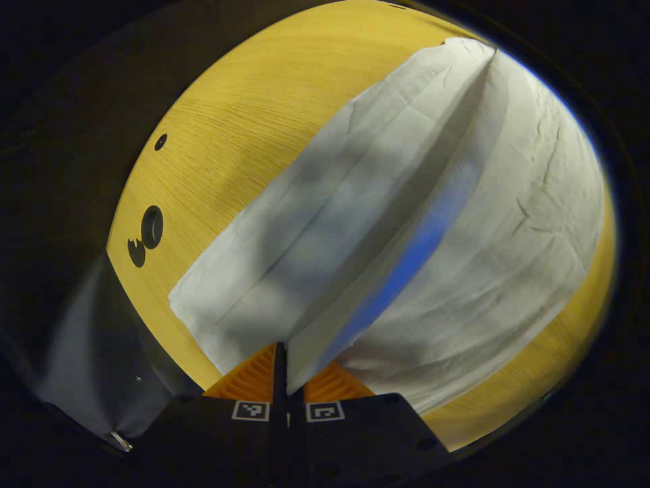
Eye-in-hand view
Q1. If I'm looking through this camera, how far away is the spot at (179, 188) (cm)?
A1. 19.1 cm

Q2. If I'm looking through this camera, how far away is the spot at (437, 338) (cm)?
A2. 11.1 cm

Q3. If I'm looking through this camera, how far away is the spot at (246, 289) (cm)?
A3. 15.4 cm

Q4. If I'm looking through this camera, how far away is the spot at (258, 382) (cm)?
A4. 8.2 cm

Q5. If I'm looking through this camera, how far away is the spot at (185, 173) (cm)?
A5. 18.8 cm

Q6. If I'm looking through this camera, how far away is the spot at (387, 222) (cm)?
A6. 12.7 cm

